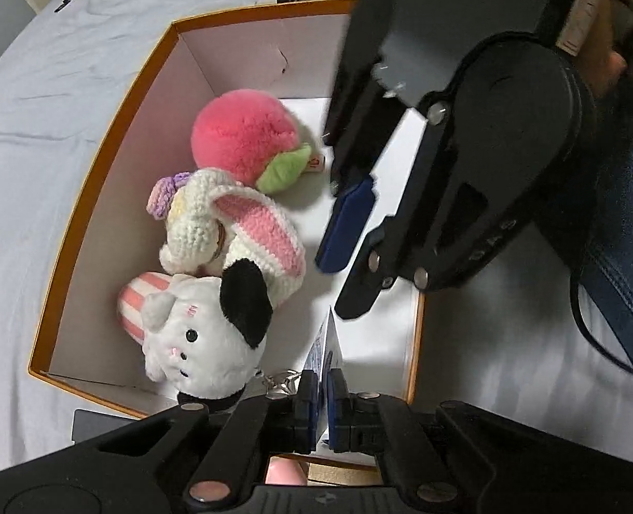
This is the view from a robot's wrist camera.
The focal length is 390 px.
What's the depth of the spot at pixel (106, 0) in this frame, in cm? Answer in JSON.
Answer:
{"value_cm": 65.8}
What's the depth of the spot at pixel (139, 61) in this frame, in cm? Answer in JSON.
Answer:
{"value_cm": 47.1}
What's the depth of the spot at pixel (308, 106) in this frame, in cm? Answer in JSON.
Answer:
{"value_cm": 34.4}
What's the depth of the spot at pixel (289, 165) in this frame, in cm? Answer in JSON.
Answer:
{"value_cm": 27.5}
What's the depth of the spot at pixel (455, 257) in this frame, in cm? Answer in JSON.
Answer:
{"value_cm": 10.7}
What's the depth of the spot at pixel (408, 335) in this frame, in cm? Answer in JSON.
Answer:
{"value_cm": 25.0}
